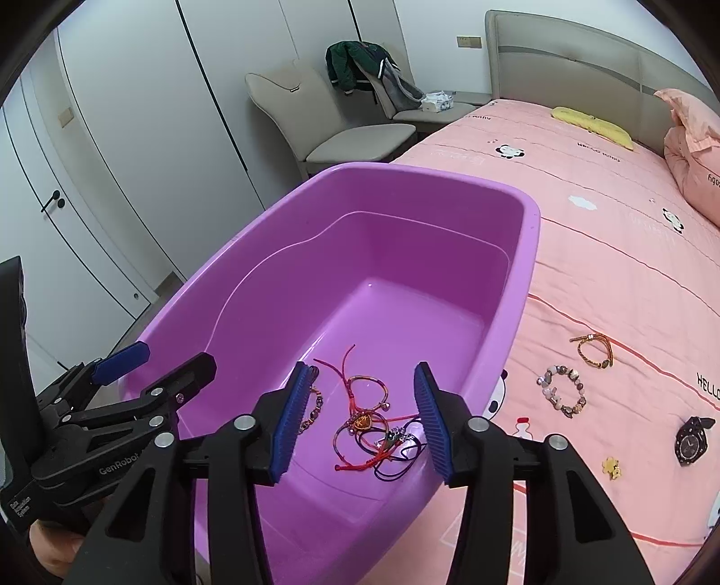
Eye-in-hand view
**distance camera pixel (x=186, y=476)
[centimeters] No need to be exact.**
6 centimeters

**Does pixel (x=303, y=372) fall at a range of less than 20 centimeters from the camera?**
yep

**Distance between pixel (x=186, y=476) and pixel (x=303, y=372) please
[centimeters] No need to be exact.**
6 centimeters

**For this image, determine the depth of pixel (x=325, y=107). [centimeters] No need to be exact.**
104 centimeters

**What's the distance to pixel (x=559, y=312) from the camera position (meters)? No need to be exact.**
0.33 meters

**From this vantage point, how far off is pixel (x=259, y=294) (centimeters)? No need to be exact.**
29 centimeters

